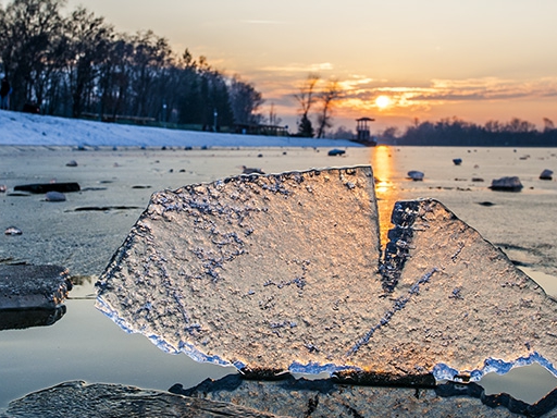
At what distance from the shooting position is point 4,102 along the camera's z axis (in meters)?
47.8

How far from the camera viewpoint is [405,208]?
1.94m

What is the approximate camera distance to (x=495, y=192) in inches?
325

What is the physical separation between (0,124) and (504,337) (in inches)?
1069

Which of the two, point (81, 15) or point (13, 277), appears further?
point (81, 15)

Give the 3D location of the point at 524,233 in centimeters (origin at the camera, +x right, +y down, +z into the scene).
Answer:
(154, 14, 457)

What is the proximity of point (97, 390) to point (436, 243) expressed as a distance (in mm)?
948

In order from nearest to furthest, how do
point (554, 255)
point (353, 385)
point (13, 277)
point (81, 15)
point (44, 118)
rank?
point (353, 385), point (13, 277), point (554, 255), point (44, 118), point (81, 15)

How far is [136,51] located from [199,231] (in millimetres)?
71114

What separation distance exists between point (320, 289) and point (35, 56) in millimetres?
53218

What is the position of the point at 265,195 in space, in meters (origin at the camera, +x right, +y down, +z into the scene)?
(-0.04, -0.04, 1.92)

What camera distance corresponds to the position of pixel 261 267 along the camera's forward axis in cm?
183

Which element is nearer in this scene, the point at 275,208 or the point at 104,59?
the point at 275,208

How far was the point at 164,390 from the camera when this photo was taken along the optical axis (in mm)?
1635

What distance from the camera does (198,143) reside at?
42.7 metres

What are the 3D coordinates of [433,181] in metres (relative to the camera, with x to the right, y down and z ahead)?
(2.18, -0.41, 10.14)

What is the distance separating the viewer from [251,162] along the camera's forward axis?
661 inches

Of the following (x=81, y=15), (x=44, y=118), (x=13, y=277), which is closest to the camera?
(x=13, y=277)

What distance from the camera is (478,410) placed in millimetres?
1575

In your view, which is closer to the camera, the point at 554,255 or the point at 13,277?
the point at 13,277

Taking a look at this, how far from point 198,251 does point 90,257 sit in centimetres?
161

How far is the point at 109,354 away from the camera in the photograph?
190cm

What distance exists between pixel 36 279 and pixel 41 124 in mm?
28549
